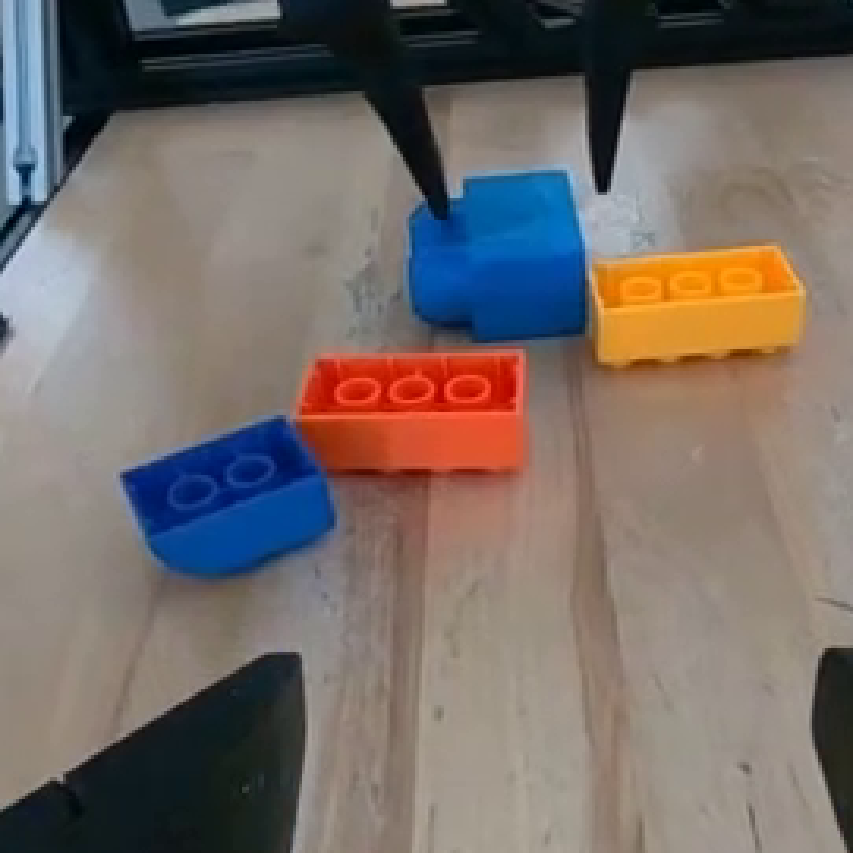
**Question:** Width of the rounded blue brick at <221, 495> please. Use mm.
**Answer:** 49

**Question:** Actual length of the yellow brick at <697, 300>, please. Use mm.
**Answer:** 65

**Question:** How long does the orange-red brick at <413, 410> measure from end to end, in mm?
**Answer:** 65

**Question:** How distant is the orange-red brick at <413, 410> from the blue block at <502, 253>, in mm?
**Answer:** 75

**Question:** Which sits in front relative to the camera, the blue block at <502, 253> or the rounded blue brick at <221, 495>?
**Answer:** rounded blue brick

